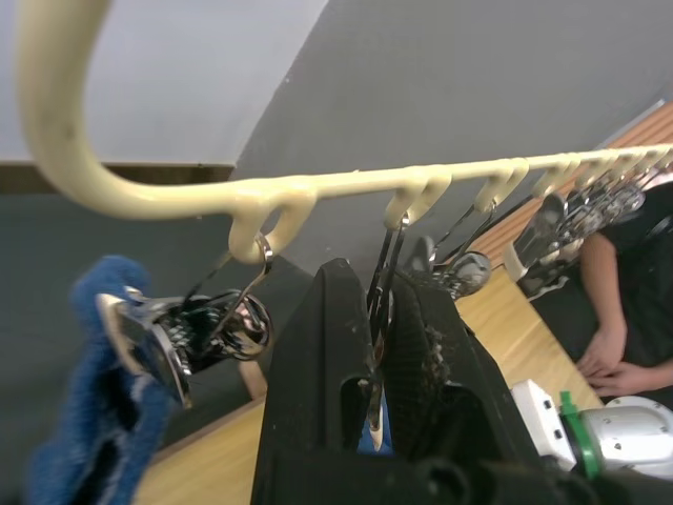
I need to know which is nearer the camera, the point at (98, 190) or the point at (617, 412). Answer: the point at (98, 190)
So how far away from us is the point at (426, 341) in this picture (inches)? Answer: 2.7 inches
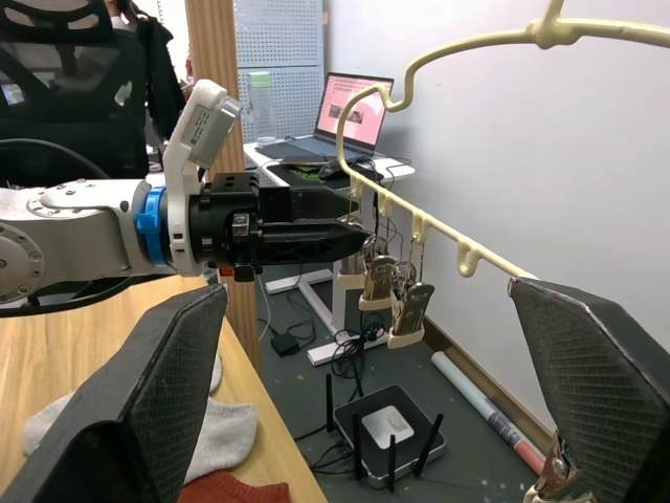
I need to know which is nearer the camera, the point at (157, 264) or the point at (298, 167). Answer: the point at (157, 264)
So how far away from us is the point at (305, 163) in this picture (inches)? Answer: 48.2 inches
